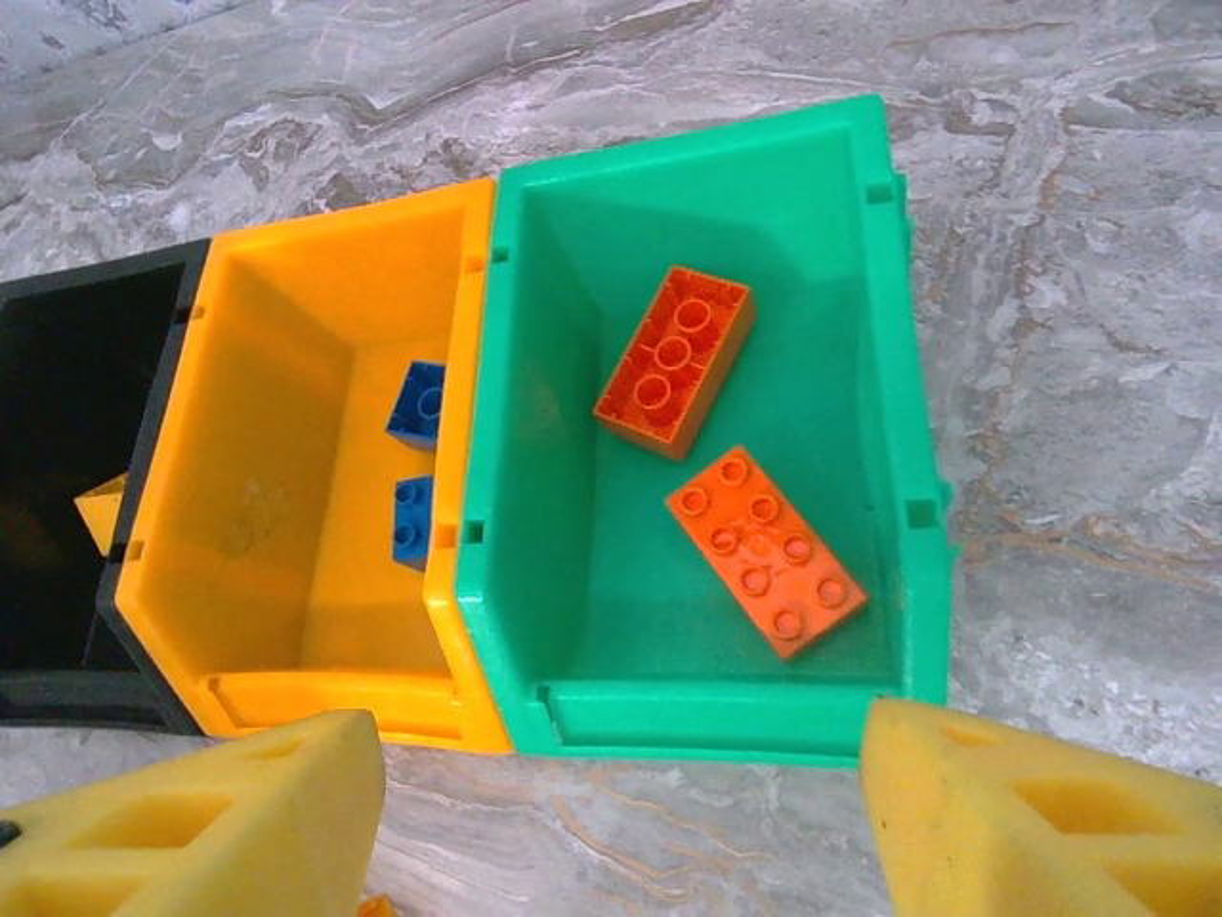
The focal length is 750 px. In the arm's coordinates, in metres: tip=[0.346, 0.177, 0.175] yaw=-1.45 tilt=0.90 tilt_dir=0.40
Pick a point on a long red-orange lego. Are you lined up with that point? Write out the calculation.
Long red-orange lego: at (778, 568)
Where the gripper would land, going straight down: (776, 761)
Gap right in the image ≈ 0.006 m
Gap up in the image ≈ 0.055 m
Image right, in the arm's axes = (cos(yaw), sin(yaw)) = (cos(-1.45), sin(-1.45)) = (0.121, -0.993)
Image up, in the arm's axes = (-sin(yaw), cos(yaw)) = (0.993, 0.121)
Move = gap right · image right + gap up · image up = 0.006 · (0.121, -0.993) + 0.055 · (0.993, 0.121) = (0.055, 0.001) m
Target = tip + move = (0.346, 0.177) + (0.055, 0.001) = (0.401, 0.178) m
Length of the move = √(0.055² + 0.001²) = 0.055 m
Lined up (within 0.02 m)? 0.055 ≥ 0.02, so no
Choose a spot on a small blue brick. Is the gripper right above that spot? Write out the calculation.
Small blue brick: at (413, 425)
Where the gripper would land, going straight down: (776, 761)
Gap right in the image ≈ -0.127 m
Gap up in the image ≈ 0.125 m
Image right, in the arm's axes = (cos(yaw), sin(yaw)) = (cos(-1.45), sin(-1.45)) = (0.121, -0.993)
Image up, in the arm's axes = (-sin(yaw), cos(yaw)) = (0.993, 0.121)
Move = gap right · image right + gap up · image up = -0.127 · (0.121, -0.993) + 0.125 · (0.993, 0.121) = (0.109, 0.141) m
Target = tip + move = (0.346, 0.177) + (0.109, 0.141) = (0.455, 0.318) m
Length of the move = √(0.109² + 0.141²) = 0.178 m
Lined up (within 0.02 m)? 0.178 ≥ 0.02, so no
